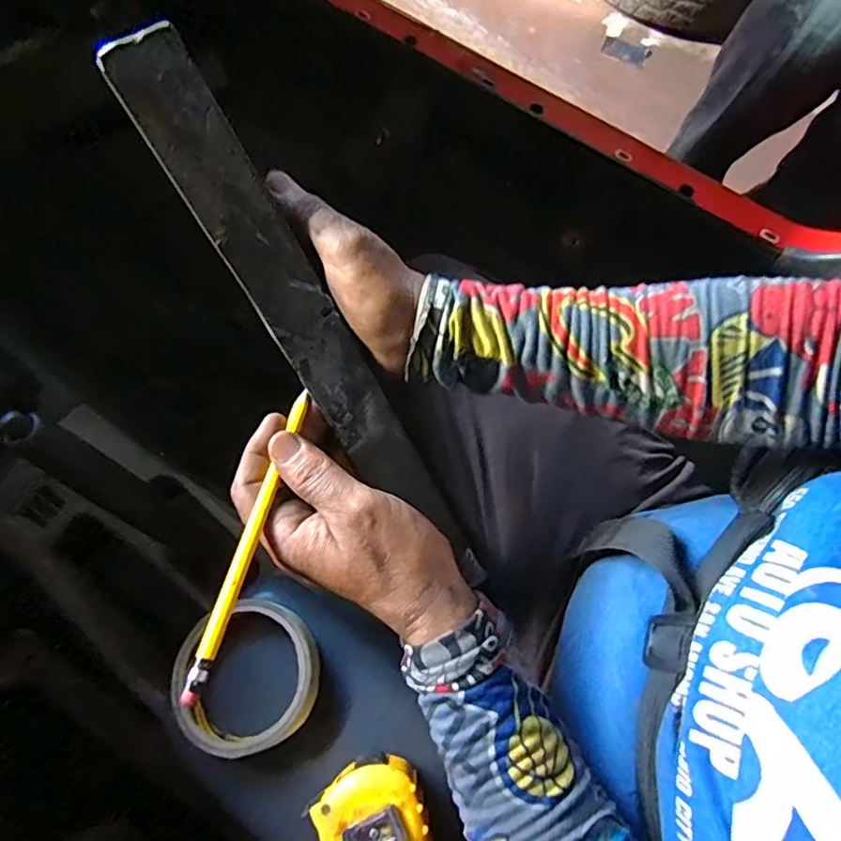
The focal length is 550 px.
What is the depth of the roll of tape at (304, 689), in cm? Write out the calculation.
Opposite edges: (245, 598), (245, 757)
True size parallel to the image plane ≈ 10.0 cm
Size in pixels = 757 - 598 = 159 px
Distance from the camera = focal length * true size / size in pixels = 550 * 10.0 / 159 = 34.6 cm
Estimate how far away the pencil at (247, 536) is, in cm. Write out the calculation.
Opposite edges: (303, 392), (187, 706)
True size parallel to the image plane ≈ 16.7 cm
Size in pixels = sqrt((303 - 187)^2 + (706 - 392)^2) = 335 px
Distance from the camera = focal length * true size / size in pixels = 550 * 16.7 / 335 = 27.4 cm
